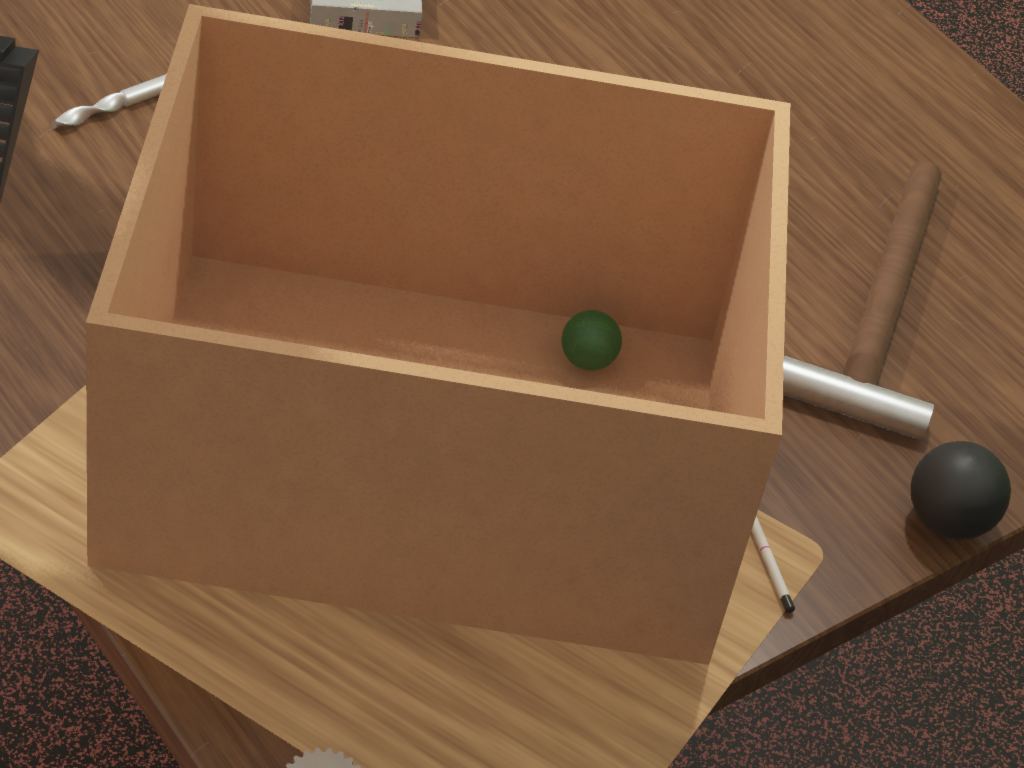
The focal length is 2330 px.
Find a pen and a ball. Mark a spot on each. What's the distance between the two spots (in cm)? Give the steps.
Pen: pixel (772, 567), depth ~ 153.9 cm
Ball: pixel (591, 340), depth ~ 161.6 cm
Offset in the image plane ~ 19.1 cm
Depth offset = 161.6 - 153.9 = 7.7 cm
Total distance = sqrt(offset in the image plane**2 + depth offset**2) = sqrt(19.1**2 + 7.7**2) = 20.6 cm
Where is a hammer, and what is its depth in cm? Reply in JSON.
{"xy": [877, 328], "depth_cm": 168.3}
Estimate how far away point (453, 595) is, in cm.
146.0
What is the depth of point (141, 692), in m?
1.43
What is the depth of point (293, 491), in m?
1.40
